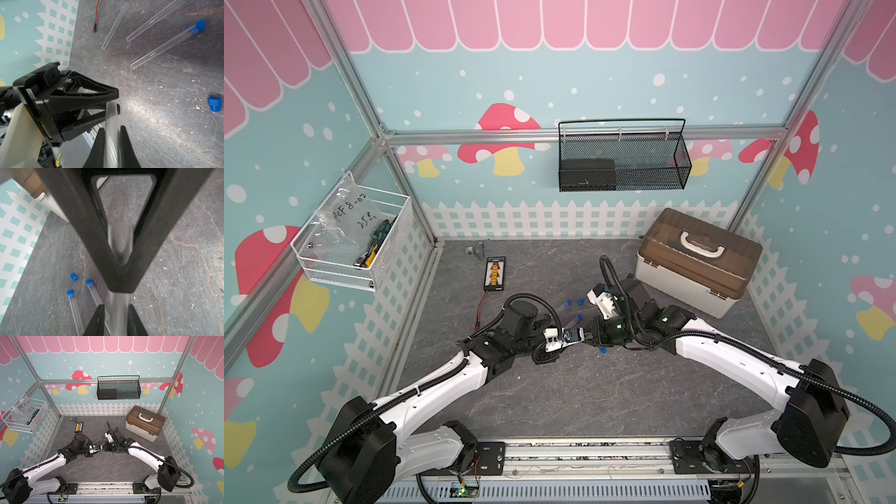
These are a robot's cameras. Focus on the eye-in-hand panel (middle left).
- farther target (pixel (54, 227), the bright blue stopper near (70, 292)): pixel (54, 227)
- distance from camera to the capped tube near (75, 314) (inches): 11
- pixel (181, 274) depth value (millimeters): 200
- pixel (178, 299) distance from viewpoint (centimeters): 19
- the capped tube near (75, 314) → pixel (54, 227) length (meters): 0.37
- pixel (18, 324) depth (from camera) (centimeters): 35
